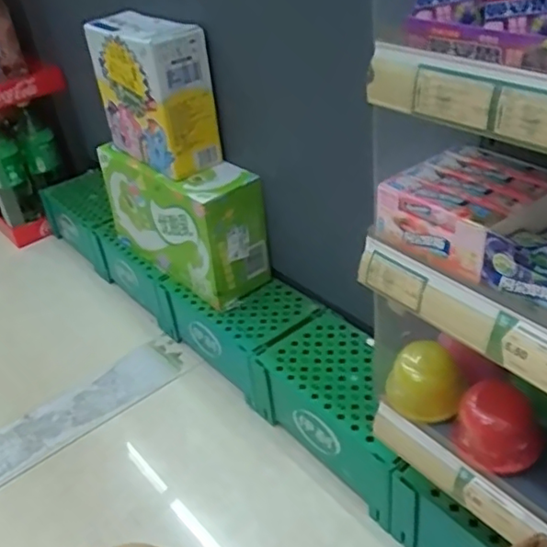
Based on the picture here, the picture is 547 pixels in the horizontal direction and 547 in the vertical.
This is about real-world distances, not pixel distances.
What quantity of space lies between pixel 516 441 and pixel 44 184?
47.72 inches

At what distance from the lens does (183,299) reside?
3.535 ft

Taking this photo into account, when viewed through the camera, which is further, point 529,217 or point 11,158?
point 11,158

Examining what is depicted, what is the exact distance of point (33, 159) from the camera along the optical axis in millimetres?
1395

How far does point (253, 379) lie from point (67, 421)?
316 mm

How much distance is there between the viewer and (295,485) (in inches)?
34.63

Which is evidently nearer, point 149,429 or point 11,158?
point 149,429

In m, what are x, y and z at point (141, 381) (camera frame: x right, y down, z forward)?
(-0.226, 0.184, 1.054)

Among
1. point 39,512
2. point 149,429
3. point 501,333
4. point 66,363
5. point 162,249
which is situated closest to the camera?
point 501,333

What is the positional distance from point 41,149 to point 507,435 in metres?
1.19

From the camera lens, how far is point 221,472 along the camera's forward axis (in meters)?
0.91

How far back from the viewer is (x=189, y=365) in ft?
3.56

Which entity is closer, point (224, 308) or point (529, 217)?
point (529, 217)

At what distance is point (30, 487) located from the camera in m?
0.91

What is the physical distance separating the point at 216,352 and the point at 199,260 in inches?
6.31

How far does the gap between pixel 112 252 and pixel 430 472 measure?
0.82 meters

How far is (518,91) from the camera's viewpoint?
38.9 cm

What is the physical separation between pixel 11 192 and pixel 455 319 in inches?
45.60

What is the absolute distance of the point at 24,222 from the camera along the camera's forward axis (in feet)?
4.63

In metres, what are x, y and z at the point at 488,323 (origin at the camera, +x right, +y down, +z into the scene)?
(0.168, 0.039, 0.488)

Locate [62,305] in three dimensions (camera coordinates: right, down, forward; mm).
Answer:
(-476, 72, 1382)

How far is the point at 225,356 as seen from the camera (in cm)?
101.4

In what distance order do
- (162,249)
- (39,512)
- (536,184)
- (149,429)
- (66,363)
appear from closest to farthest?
(536,184) < (39,512) < (149,429) < (162,249) < (66,363)
